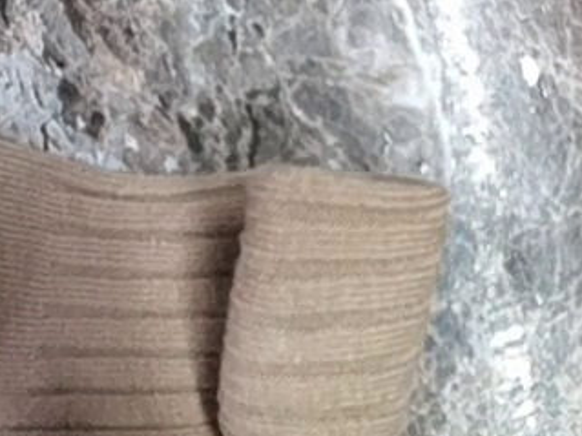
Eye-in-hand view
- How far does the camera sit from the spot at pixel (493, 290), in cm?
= 10.4
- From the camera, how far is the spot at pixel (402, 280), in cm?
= 8.5
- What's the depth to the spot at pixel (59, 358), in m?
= 0.093
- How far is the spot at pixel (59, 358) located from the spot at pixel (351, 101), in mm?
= 63
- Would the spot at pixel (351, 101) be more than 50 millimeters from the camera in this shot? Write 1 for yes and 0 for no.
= 1
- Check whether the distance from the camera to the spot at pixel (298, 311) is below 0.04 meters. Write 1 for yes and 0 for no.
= 0
